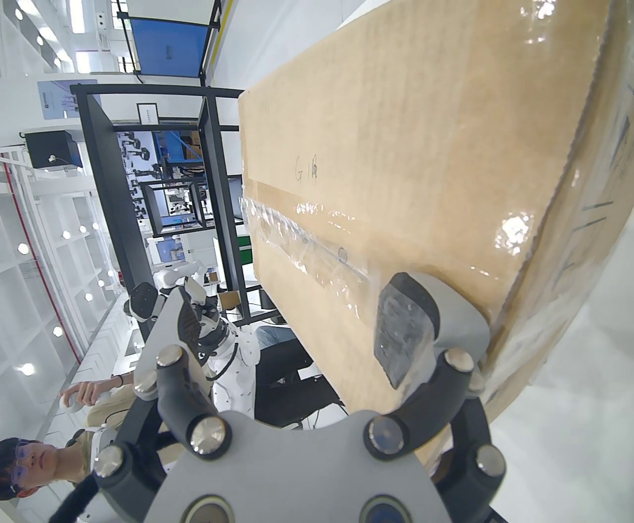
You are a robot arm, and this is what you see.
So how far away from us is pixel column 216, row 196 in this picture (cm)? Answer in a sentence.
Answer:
From the viewpoint of this photo, pixel column 216, row 196 is 107.4 cm away.
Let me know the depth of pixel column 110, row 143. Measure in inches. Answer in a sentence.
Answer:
The distance from the camera to pixel column 110, row 143 is 30.7 in.
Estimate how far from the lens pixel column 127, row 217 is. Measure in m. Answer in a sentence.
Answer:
The distance from the camera to pixel column 127, row 217 is 0.808 m.
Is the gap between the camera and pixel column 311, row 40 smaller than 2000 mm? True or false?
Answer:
true
